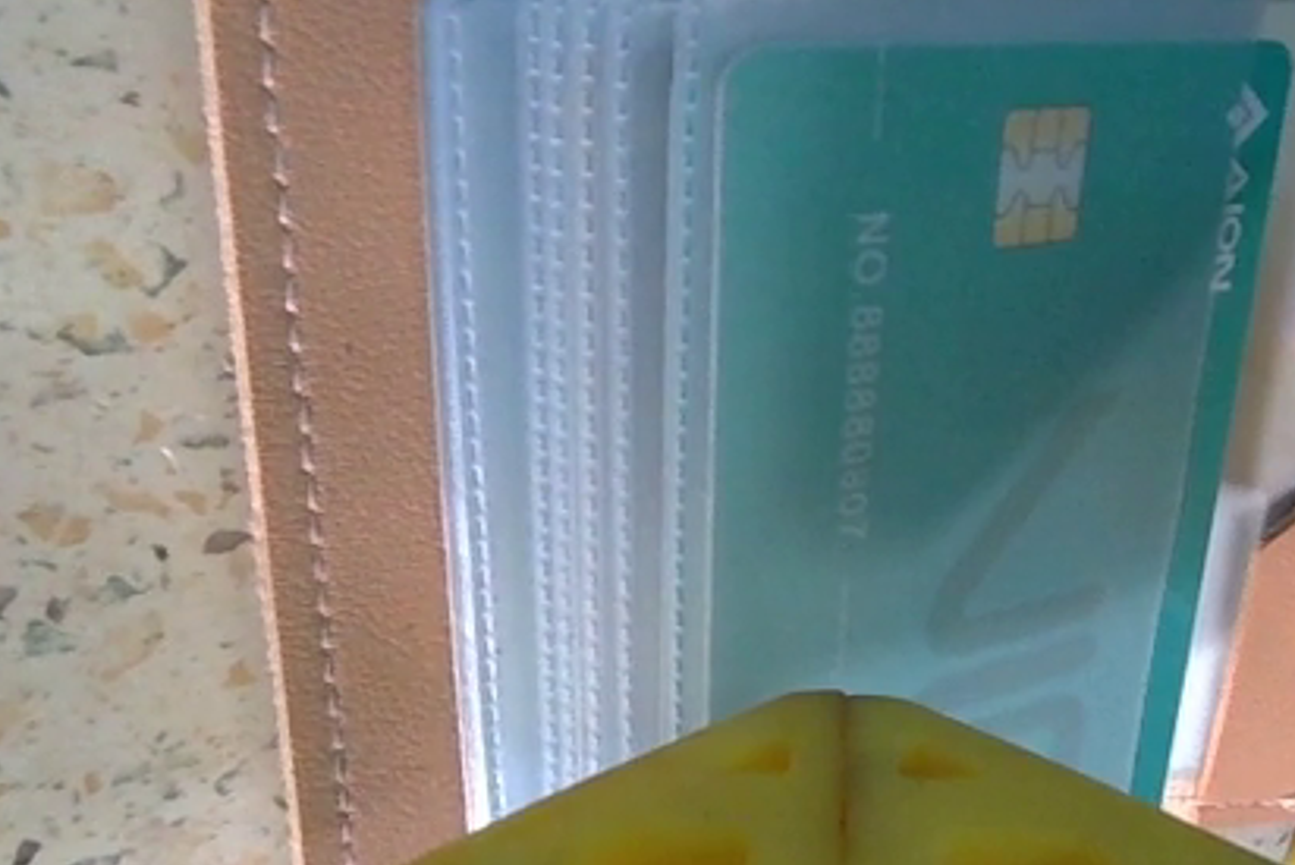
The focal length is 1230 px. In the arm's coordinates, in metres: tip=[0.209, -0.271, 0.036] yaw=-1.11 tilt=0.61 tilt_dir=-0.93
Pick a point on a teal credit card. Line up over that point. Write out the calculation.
Teal credit card: pixel (985, 413)
Spot straight below the gripper: (776, 696)
Offset right in the picture ≈ 0.019 m
Offset up in the picture ≈ 0.021 m
Picture right, in the arm's axes = (cos(yaw), sin(yaw)) = (cos(-1.11), sin(-1.11)) = (0.445, -0.896)
Picture up, in the arm's axes = (-sin(yaw), cos(yaw)) = (0.896, 0.445)
Move = offset right × picture right + offset up × picture up = 0.019 × (0.445, -0.896) + 0.021 × (0.896, 0.445) = (0.027, -0.008) m
Goal = tip + move = (0.209, -0.271) + (0.027, -0.008) = (0.236, -0.279) m
Length of the move = √(0.027² + (-0.008)²) = 0.028 m
Lined up before moving (within 0.02 m)? 0.028 ≥ 0.02, so no
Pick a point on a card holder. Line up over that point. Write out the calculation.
Card holder: pixel (325, 445)
Spot straight below the gripper: (776, 696)
Offset right in the picture ≈ -0.029 m
Offset up in the picture ≈ 0.027 m
Picture right, in the arm's axes = (cos(yaw), sin(yaw)) = (cos(-1.11), sin(-1.11)) = (0.445, -0.896)
Picture up, in the arm's axes = (-sin(yaw), cos(yaw)) = (0.896, 0.445)
Move = offset right × picture right + offset up × picture up = -0.029 × (0.445, -0.896) + 0.027 × (0.896, 0.445) = (0.011, 0.038) m
Goal = tip + move = (0.209, -0.271) + (0.011, 0.038) = (0.220, -0.233) m
Length of the move = √(0.011² + 0.038²) = 0.040 m
Lined up before moving (within 0.02 m)? 0.040 ≥ 0.02, so no
